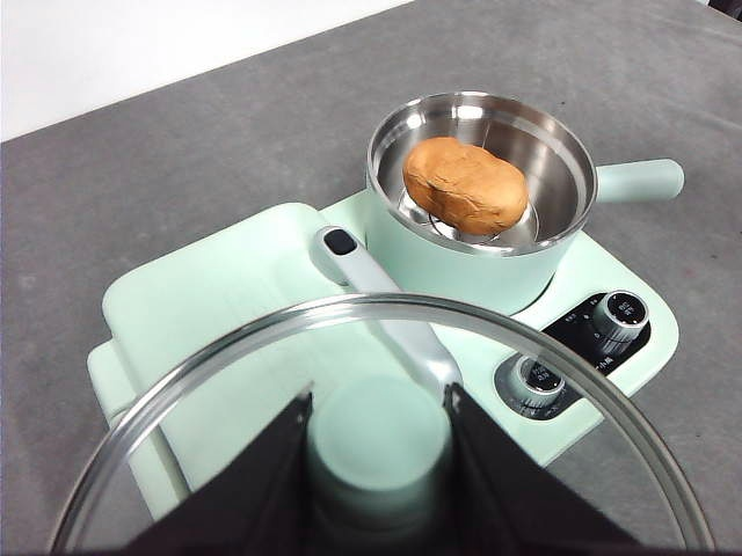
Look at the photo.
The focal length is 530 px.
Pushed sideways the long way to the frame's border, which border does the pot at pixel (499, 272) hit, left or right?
Left.
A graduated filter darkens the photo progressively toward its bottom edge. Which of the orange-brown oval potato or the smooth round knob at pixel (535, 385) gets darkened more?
The smooth round knob.
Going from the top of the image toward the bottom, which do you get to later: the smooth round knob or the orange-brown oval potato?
The smooth round knob.
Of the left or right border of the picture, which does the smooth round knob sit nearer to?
Right.
